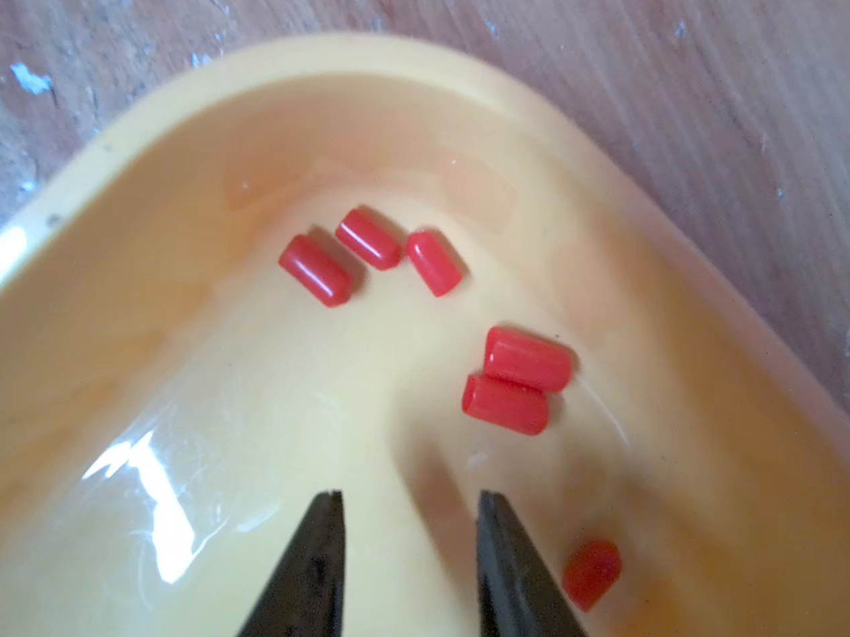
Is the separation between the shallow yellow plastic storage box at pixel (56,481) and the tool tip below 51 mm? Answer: No
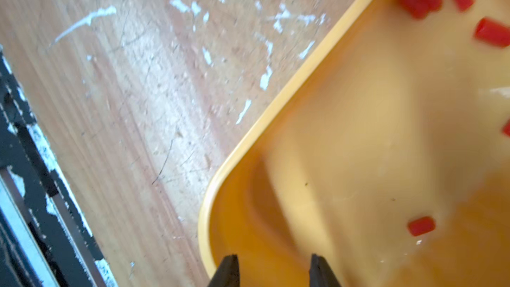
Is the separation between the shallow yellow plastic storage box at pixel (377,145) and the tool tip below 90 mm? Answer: No
